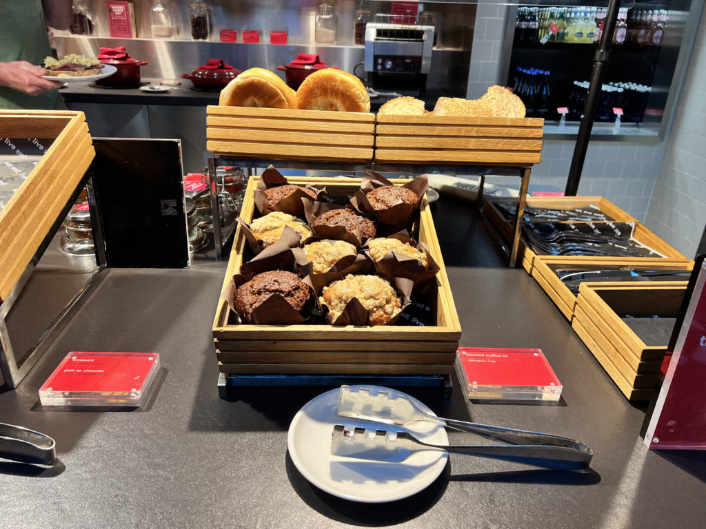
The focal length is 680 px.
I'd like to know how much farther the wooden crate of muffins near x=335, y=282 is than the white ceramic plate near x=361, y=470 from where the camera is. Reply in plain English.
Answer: Around 5.8 inches, I think.
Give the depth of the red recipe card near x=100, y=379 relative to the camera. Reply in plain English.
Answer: 31.1 inches from the camera.
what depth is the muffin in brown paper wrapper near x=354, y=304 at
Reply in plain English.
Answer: The camera is 29.5 inches from the muffin in brown paper wrapper near x=354, y=304.
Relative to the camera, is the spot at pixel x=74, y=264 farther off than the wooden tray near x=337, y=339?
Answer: Yes.
